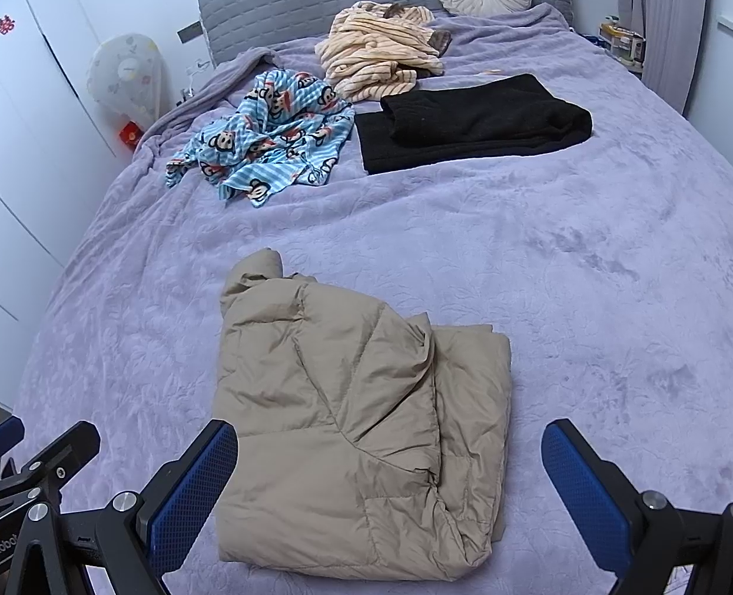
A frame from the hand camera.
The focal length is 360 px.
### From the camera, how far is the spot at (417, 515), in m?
Roughly 0.249 m.

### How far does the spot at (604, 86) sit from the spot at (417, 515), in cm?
Roughly 109.7 cm in a straight line.

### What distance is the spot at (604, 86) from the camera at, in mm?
721 mm.

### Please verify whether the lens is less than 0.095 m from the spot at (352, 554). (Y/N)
N

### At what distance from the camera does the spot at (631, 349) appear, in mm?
I'd estimate 349 mm.

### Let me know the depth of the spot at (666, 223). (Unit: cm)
43.3 cm or so.

